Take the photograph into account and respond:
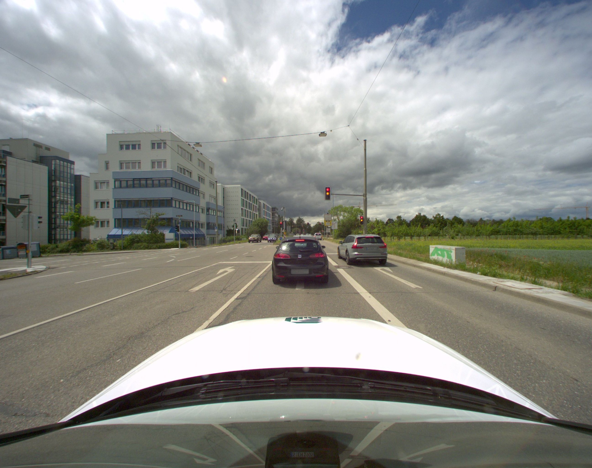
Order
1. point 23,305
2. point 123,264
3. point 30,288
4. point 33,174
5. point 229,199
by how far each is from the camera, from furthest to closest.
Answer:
point 229,199, point 33,174, point 123,264, point 30,288, point 23,305

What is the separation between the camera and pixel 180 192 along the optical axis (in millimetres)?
43205

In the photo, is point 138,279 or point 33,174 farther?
point 33,174

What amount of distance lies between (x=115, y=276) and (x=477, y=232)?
69.2 metres

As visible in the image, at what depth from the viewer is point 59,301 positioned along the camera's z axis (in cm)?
546

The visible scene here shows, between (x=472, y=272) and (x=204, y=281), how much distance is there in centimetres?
910

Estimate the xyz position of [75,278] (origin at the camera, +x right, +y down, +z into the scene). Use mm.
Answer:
(-9014, 1809, 8889)

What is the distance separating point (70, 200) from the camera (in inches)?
2034

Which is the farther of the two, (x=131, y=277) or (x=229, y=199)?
(x=229, y=199)

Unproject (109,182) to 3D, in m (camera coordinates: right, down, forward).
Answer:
(-36.16, -9.44, 42.05)

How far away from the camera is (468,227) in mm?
56536

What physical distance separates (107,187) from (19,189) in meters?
17.3

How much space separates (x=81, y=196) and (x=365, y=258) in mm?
72362

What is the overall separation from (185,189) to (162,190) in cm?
535

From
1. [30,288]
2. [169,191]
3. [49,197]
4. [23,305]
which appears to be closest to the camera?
[23,305]

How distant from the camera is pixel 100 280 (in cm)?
809

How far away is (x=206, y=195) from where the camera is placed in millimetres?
55931

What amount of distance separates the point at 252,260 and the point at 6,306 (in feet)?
29.0

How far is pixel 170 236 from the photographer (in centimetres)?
3223

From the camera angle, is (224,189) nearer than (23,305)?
No

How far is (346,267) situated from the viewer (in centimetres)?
1004

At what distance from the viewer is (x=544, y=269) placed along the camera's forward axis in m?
11.9

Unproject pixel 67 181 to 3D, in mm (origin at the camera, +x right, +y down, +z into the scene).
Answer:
(-53650, -11662, 51036)
